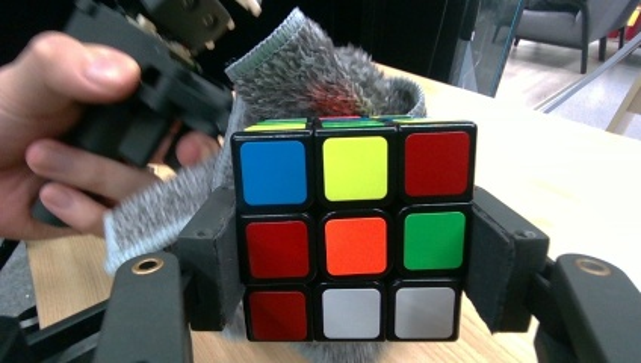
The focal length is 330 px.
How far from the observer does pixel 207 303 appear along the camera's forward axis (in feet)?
0.234

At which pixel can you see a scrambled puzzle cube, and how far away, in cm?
(353, 235), 8.3 cm

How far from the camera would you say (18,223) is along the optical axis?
162 mm

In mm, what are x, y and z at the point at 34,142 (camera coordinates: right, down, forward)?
(-128, -18, 146)

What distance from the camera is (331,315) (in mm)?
87

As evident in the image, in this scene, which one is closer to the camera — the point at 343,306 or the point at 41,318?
the point at 343,306

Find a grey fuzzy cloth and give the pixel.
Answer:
[303, 68]

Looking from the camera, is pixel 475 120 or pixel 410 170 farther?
pixel 475 120

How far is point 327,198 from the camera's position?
0.267ft

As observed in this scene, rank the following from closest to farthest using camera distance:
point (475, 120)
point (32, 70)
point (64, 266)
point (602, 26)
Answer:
point (32, 70) → point (64, 266) → point (475, 120) → point (602, 26)

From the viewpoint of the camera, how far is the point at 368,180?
0.263 feet

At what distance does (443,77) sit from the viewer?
4.575 feet

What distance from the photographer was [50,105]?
0.136 metres

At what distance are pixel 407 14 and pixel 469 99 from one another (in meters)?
0.961

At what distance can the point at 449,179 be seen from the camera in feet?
0.263

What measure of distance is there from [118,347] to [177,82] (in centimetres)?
10.7

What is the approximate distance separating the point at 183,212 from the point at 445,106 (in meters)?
0.454

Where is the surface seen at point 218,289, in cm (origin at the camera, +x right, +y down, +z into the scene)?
(-2.2, 2.3, 7.1)

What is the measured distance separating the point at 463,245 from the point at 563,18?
3233mm
